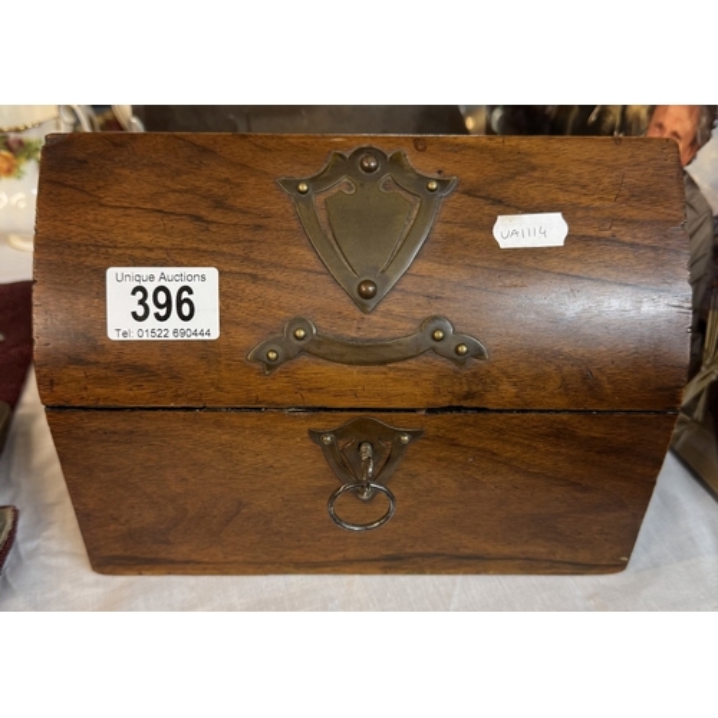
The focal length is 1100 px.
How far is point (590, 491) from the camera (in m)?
0.407
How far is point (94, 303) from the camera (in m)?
0.378
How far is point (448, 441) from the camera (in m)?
0.394
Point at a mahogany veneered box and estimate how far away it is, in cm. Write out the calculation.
Position in the image: (362, 346)
Edge pixels: (40, 346), (684, 352)
Size in the image = √((684 - 40)² + (352 - 346)²) = 644 px
Physical size ≈ 22.5 cm
Distance from the camera = focal length · physical size / size in the image = 1100 · 22.5 / 644 = 38.4 cm
